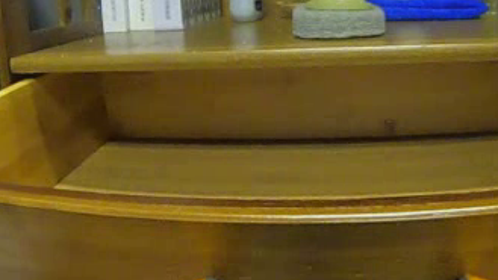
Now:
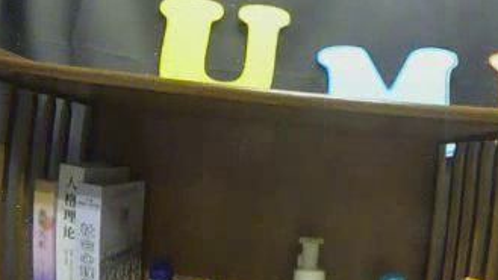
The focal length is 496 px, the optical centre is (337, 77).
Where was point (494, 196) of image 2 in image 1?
out of view
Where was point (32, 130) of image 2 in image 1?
out of view
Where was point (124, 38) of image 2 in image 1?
out of view
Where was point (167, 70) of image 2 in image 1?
out of view
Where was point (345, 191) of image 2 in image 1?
out of view
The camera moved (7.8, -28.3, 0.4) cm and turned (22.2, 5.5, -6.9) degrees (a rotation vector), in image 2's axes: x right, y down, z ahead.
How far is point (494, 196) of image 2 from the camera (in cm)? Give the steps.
Match in image 1: out of view, so can't triangulate
Depth ≈ 50.0 cm
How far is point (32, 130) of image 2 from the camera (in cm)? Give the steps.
Match in image 1: out of view, so can't triangulate
Depth ≈ 51.2 cm
